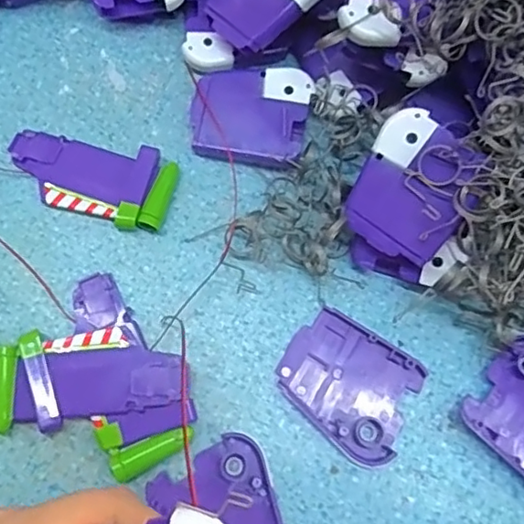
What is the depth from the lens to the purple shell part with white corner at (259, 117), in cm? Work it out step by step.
Edges: (189, 116), (308, 116)
True span across the line of sight ≈ 6.3 cm
Apparent span = 308 − 189 = 119 px
Focal length ≈ 590 px
Depth = focal length × true span / apparent span = 590 × 6.3 / 119 = 31.2 cm
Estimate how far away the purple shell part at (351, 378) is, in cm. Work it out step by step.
Edges: (283, 352), (401, 425)
True span across the line of sight ≈ 6.5 cm
Apparent span = √((401 − 283)² + (425 − 352)²) = 139 px
Depth = focal length × true span / apparent span = 590 × 6.5 / 139 = 27.6 cm
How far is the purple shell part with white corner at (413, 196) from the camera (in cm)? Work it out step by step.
Edges: (443, 126), (383, 254)
True span across the line of sight ≈ 6.4 cm
Apparent span = √((443 − 383)² + (254 − 126)²) = 141 px
Depth = focal length × true span / apparent span = 590 × 6.4 / 141 = 26.8 cm
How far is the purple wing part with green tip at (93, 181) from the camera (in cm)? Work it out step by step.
Edges: (8, 151), (180, 174)
True span across the line of sight ≈ 9.0 cm
Apparent span = √((180 − 8)² + (174 − 151)²) = 174 px
Depth = focal length × true span / apparent span = 590 × 9.0 / 174 = 30.5 cm
